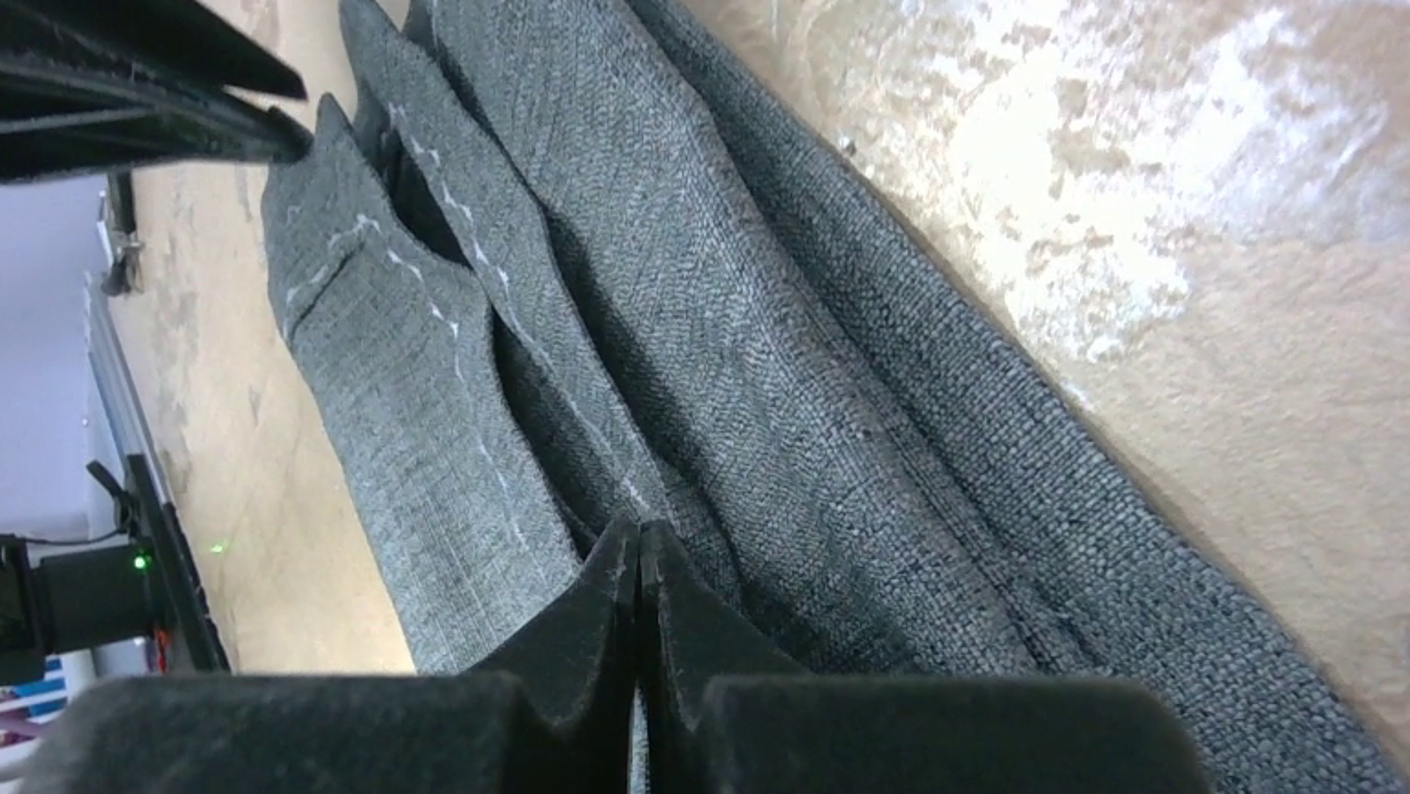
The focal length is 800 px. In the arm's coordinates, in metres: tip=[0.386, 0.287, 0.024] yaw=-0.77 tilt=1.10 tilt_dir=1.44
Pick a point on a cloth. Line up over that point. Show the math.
Cloth: at (618, 316)
Going straight down, the gripper lands at: (677, 528)
Offset right in the image: about -0.005 m
Offset up in the image: about 0.041 m
Image right, in the arm's axes = (cos(yaw), sin(yaw)) = (cos(-0.77), sin(-0.77)) = (0.718, -0.696)
Image up, in the arm's axes = (-sin(yaw), cos(yaw)) = (0.696, 0.718)
Move = offset right * image right + offset up * image up = -0.005 * (0.718, -0.696) + 0.041 * (0.696, 0.718) = (0.025, 0.033) m
Target = tip + move = (0.386, 0.287) + (0.025, 0.033) = (0.411, 0.320) m
Length of the move = sqrt(0.025^2 + 0.033^2) = 0.041 m
Lined up before the move (within 0.02 m)? 0.041 >= 0.02, so no
